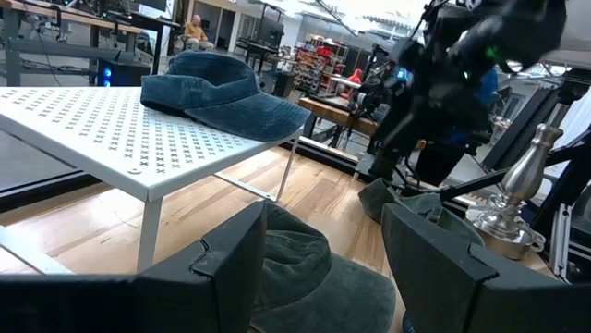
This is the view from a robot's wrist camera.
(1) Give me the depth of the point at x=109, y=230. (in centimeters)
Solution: 34.9
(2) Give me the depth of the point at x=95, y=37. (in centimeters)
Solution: 322.2
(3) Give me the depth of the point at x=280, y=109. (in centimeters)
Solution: 38.7
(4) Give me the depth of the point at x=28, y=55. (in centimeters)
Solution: 268.4
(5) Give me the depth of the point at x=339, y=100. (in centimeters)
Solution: 227.2
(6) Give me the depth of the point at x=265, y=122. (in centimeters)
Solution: 36.0
